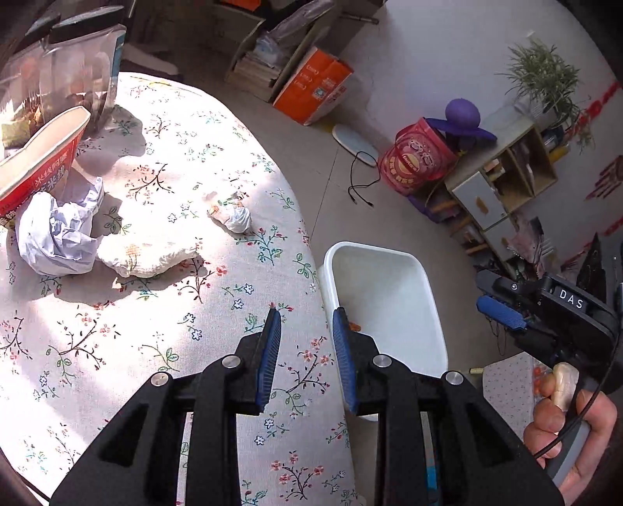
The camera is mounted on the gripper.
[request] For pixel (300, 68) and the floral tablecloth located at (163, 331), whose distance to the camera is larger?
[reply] pixel (300, 68)
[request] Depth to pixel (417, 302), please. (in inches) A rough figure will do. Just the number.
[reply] 15
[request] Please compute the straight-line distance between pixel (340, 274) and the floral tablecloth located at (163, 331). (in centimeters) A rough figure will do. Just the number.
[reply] 26
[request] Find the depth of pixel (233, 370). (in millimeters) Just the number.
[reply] 73
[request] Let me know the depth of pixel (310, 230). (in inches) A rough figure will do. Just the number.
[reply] 26
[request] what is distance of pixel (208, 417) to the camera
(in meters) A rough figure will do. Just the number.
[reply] 0.05
